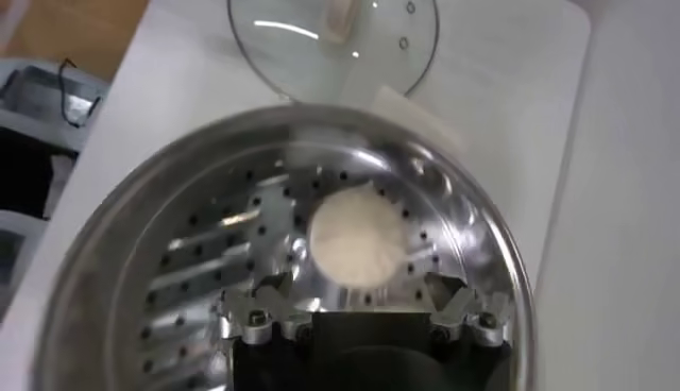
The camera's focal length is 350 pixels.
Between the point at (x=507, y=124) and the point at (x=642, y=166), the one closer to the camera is the point at (x=642, y=166).
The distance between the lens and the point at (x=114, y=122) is 0.41 metres.
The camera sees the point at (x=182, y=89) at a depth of 0.43 metres.
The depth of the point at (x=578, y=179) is 0.48 metres.
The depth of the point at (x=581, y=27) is 0.56 metres.
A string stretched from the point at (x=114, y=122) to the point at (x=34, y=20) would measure 0.97 metres.
